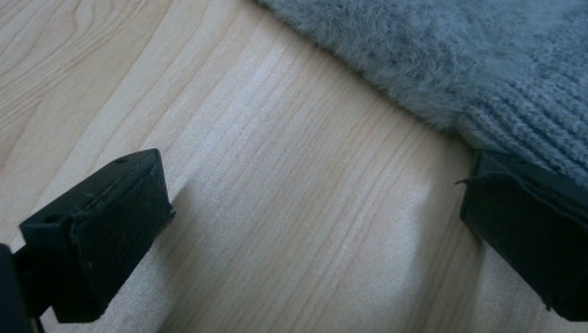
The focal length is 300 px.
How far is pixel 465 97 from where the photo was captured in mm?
89

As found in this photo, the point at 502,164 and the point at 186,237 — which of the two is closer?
the point at 502,164

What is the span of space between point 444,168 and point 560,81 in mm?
38

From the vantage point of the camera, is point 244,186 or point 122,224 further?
point 244,186

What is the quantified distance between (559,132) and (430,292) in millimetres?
53

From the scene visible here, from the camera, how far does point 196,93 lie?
112 mm

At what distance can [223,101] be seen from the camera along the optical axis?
0.11m

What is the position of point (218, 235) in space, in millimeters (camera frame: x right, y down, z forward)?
(-23, 21, 92)

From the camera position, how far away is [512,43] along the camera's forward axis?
0.285ft

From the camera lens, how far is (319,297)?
85 mm

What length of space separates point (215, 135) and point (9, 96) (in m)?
0.08

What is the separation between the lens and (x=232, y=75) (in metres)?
0.12

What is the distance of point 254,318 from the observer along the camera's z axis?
83 millimetres

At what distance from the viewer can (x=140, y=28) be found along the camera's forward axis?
0.411 ft

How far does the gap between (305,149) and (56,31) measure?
0.382 feet

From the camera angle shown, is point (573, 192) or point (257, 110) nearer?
point (573, 192)

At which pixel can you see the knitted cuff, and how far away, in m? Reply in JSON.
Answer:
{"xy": [527, 131], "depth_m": 0.075}

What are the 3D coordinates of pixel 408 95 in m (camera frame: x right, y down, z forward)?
(0.039, -0.025, 0.103)
